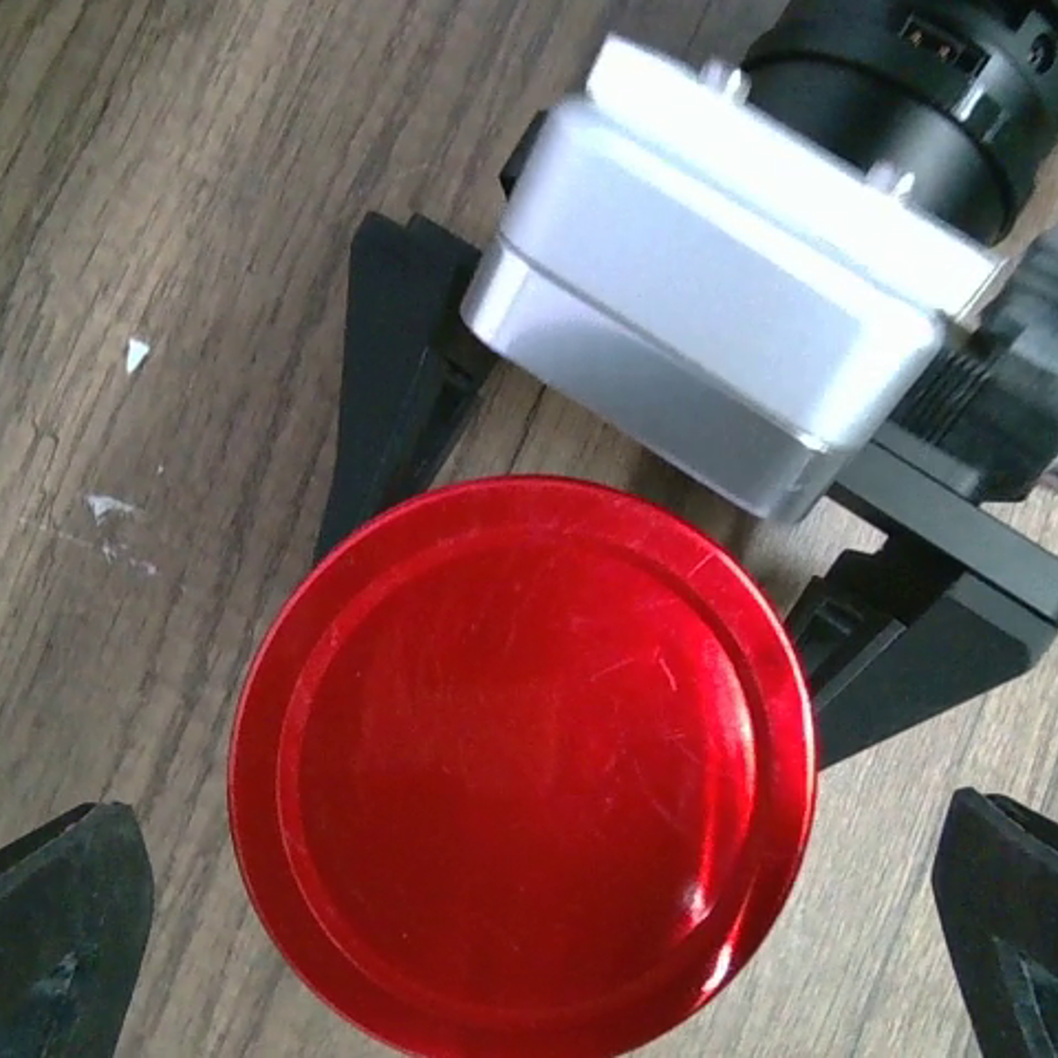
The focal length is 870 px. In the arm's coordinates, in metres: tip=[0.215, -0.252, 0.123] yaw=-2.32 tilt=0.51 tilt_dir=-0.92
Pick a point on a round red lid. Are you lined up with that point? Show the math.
Round red lid: at (525, 761)
Where the gripper would land: (543, 851)
Offset right in the image ≈ -0.002 m
Offset up in the image ≈ 0.010 m
Image right, in the arm's axes = (cos(yaw), sin(yaw)) = (cos(-2.32), sin(-2.32)) = (-0.681, -0.732)
Image up, in the arm's axes = (-sin(yaw), cos(yaw)) = (0.732, -0.681)
Move = offset right × image right + offset up × image up = -0.002 × (-0.681, -0.732) + 0.010 × (0.732, -0.681) = (0.009, -0.005) m
Target = tip + move = (0.215, -0.252) + (0.009, -0.005) = (0.224, -0.257) m
Distance to move = √(0.009² + (-0.005)²) = 0.010 m
Lined up (within 0.02 m)? 0.010 < 0.02, so yes
